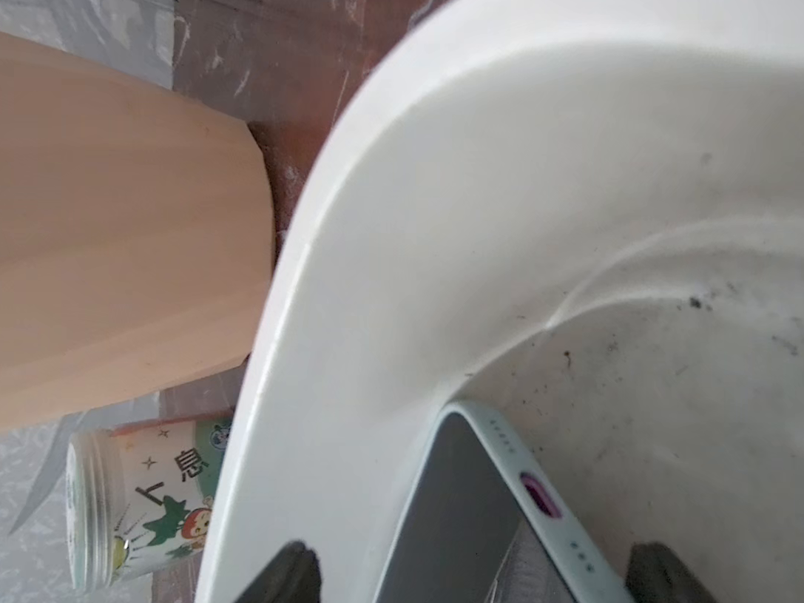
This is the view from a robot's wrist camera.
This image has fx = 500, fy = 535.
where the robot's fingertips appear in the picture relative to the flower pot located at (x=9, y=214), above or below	below
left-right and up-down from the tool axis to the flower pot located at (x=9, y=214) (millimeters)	179 to the left, then 22 up
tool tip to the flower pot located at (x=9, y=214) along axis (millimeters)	117
